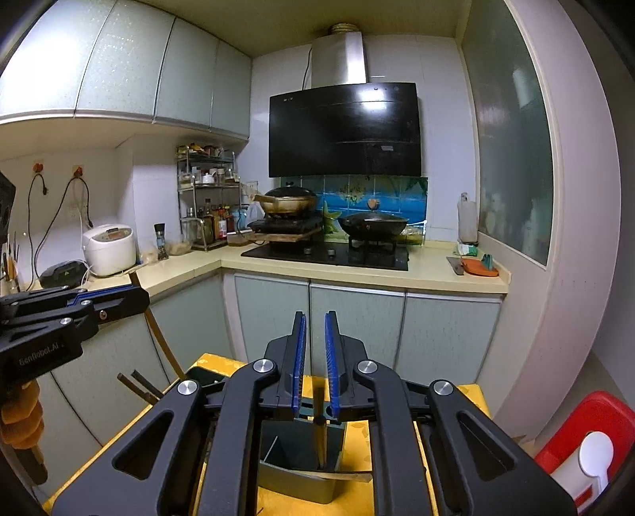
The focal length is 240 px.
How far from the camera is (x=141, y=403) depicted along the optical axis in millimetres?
619

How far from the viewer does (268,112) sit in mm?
1363

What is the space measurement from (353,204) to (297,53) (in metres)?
1.104

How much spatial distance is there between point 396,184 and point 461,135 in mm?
489

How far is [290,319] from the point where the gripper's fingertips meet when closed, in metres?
0.902

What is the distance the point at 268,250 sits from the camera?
3.764ft

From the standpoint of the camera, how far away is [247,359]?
1179 mm

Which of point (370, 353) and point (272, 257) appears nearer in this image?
point (370, 353)

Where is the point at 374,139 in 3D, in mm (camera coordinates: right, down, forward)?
(296, -604, 1089)

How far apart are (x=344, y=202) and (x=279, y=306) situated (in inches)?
27.59

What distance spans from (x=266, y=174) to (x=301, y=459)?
59.30 inches

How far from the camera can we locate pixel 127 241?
83.7 cm

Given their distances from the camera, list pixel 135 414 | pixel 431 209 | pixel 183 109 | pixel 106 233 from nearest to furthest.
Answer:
pixel 135 414
pixel 106 233
pixel 183 109
pixel 431 209

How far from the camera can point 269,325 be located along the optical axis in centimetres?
105.1

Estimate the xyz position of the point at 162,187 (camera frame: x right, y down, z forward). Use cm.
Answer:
(-81.2, -39.2, 107.4)

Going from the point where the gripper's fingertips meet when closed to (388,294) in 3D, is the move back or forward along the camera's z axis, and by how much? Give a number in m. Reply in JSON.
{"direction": "forward", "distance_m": 0.697}

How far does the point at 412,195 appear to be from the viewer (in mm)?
1211

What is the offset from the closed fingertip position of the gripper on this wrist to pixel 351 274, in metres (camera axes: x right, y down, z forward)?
(0.125, 0.009, 0.724)

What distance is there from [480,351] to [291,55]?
1944 mm

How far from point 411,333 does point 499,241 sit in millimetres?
524

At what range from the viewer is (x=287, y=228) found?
1051 mm

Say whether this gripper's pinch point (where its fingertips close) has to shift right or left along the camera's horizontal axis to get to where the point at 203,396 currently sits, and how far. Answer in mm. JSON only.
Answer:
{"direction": "left", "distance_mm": 37}

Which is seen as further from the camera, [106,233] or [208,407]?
[106,233]

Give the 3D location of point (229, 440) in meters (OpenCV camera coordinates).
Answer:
(-0.022, 0.046, 0.047)

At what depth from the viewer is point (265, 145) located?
4.681ft

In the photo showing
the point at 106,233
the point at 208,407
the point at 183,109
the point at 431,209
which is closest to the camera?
the point at 208,407

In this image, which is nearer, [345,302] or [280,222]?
[345,302]
